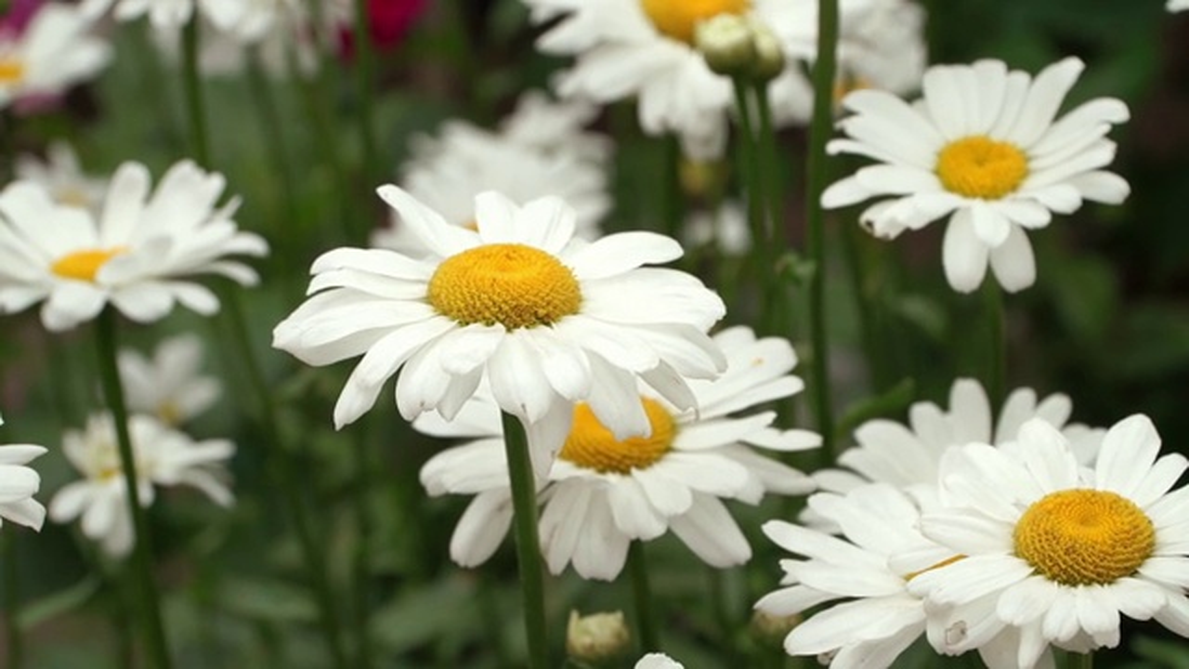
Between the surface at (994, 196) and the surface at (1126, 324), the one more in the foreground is the surface at (994, 196).
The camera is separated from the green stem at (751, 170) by 60.0 centimeters.
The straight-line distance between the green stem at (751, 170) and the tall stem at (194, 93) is 13.8 centimeters.
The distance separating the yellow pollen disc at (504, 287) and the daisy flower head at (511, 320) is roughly 0.7 centimeters.
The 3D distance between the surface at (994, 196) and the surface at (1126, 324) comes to 37.2 centimeters.
